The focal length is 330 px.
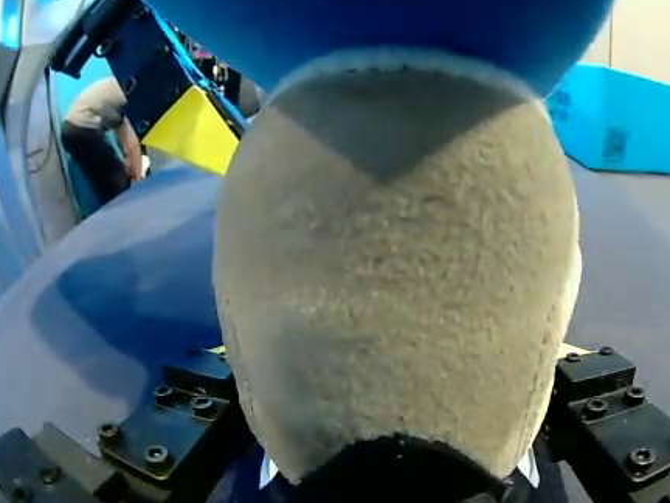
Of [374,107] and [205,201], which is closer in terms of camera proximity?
[374,107]

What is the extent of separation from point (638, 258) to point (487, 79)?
0.765ft

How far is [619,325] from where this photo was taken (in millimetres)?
125

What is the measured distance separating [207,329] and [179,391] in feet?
0.311

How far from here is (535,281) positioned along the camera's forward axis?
4.7cm

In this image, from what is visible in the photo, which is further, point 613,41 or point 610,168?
point 613,41

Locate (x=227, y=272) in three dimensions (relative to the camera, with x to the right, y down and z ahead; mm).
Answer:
(-21, 4, 62)

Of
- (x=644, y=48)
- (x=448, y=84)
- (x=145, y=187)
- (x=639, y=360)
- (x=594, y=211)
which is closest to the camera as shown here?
(x=448, y=84)

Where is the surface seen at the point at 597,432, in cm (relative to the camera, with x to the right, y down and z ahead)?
(5.4, 4.3, 4.6)

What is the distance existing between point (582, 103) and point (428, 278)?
1.483 ft

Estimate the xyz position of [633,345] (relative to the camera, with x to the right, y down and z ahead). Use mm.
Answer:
(149, 56, 111)

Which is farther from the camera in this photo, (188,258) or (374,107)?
(188,258)

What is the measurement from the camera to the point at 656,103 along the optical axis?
9.32 inches

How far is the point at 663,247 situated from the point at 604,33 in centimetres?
254.6

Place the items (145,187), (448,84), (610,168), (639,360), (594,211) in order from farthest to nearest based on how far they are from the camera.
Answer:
(145,187), (610,168), (594,211), (639,360), (448,84)

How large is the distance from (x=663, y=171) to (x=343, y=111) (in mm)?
538

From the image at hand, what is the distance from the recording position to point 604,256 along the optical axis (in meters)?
0.176

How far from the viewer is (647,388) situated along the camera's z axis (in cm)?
8.9

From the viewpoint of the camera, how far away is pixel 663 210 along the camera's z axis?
21.1 centimetres

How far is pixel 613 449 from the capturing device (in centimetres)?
3.9

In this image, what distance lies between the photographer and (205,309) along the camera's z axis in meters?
0.186

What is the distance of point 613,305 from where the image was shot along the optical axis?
0.138m

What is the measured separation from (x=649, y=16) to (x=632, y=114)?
2.458 metres
